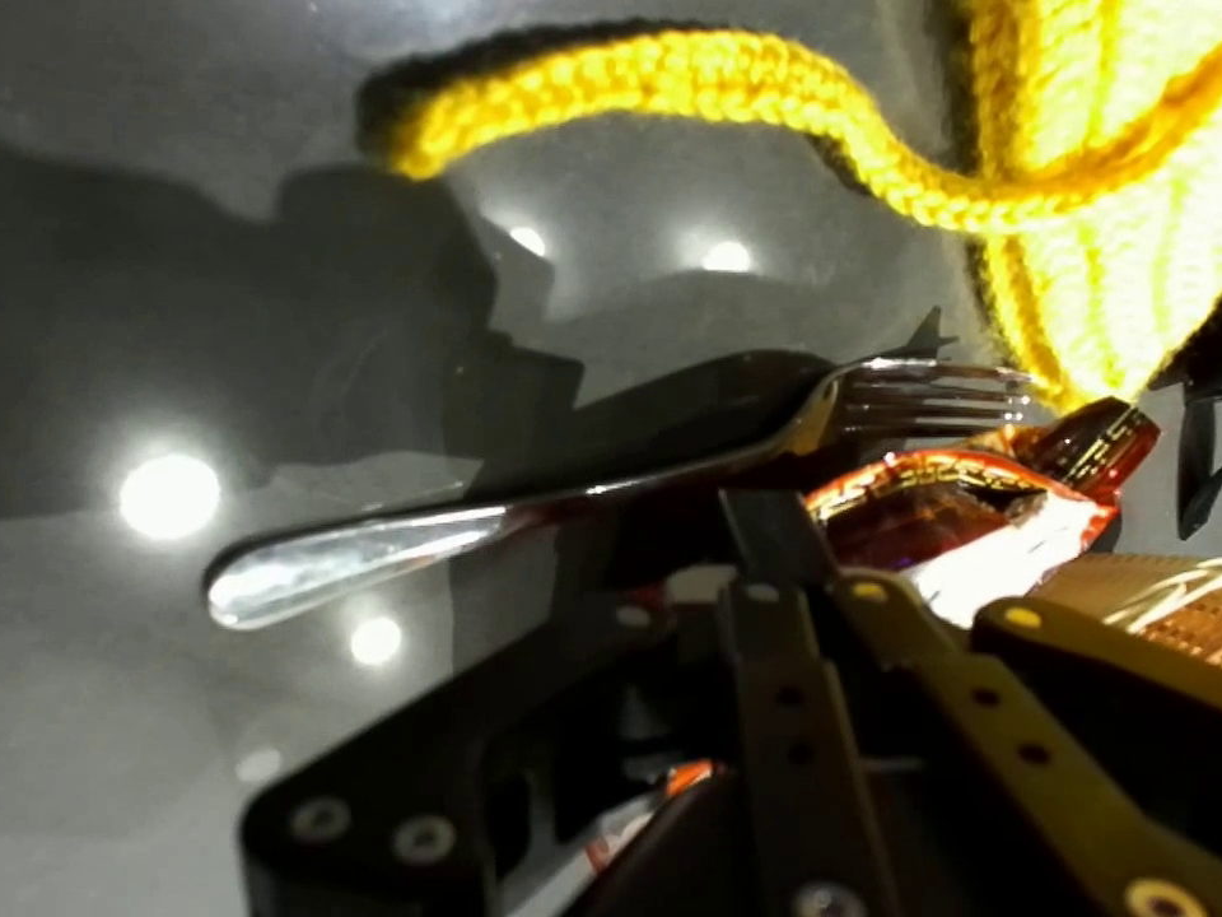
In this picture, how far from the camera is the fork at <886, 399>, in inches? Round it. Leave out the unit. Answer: 9
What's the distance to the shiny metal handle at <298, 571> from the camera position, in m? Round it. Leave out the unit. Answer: 0.19
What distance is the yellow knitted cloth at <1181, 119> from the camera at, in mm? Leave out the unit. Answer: 203
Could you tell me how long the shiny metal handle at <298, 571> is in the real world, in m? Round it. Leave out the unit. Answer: 0.05
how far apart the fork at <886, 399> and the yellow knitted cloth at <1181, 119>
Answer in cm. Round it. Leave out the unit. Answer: 9
